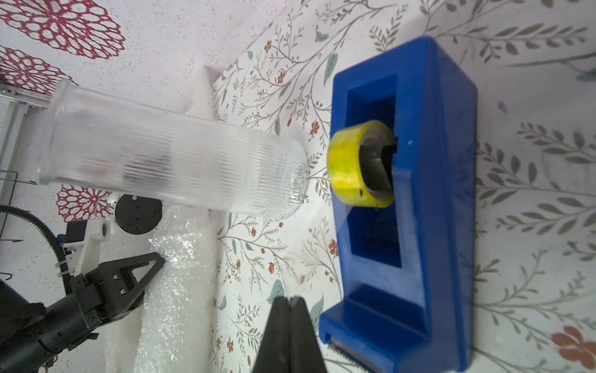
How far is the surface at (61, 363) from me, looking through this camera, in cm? The camera is 67.8 cm from the surface at (61, 363).
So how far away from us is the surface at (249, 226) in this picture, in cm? Approximately 33.8 cm.
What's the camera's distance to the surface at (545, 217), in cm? Maybe 12.5 cm.
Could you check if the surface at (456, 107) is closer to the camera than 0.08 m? No
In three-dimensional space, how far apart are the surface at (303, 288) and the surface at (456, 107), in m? My estimate is 0.190 m.
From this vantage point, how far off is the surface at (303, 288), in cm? It's roughly 24.4 cm from the lens.
